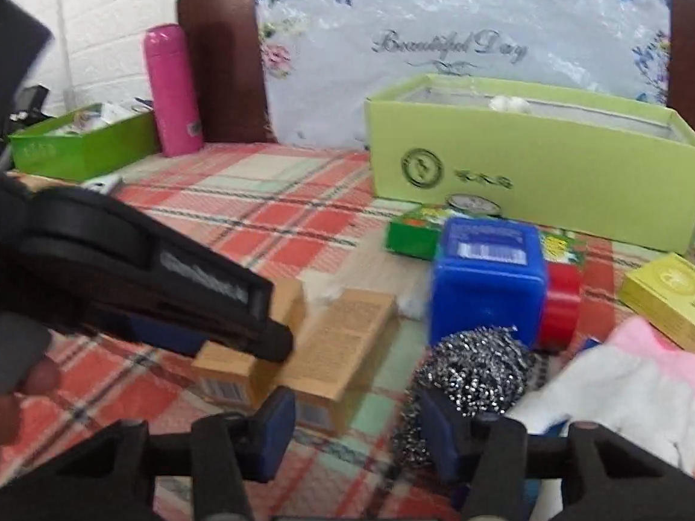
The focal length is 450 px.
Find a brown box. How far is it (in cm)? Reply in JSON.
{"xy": [329, 371], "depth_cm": 18.8}
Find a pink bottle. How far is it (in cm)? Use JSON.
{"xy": [165, 42], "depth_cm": 49.9}
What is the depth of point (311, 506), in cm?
15.7
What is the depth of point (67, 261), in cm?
9.3
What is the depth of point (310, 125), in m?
0.551
